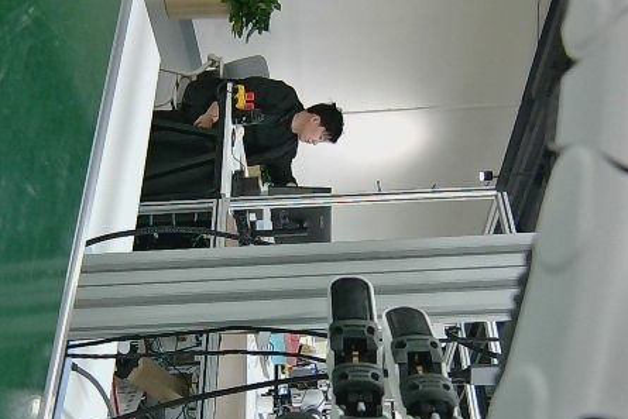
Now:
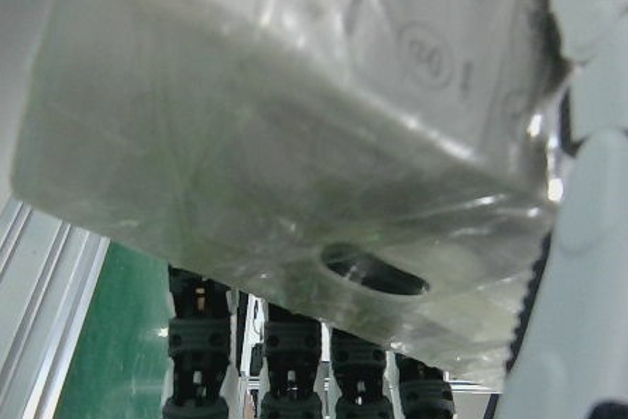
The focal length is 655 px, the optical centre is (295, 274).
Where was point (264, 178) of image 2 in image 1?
out of view
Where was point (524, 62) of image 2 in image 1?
out of view
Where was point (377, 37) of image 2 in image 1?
out of view
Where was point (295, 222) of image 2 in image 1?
out of view
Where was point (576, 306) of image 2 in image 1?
moved
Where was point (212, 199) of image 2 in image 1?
out of view
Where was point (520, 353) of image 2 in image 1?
on the gripper
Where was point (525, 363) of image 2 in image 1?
on the gripper
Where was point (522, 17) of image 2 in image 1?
out of view
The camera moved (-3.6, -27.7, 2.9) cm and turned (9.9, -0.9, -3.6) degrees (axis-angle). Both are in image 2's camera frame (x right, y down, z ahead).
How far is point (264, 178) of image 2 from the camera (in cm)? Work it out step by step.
In image 1: out of view, so can't triangulate
Depth ≈ 10.0 cm
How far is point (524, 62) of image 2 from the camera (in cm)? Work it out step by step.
In image 1: out of view, so can't triangulate
Depth ≈ 9.5 cm
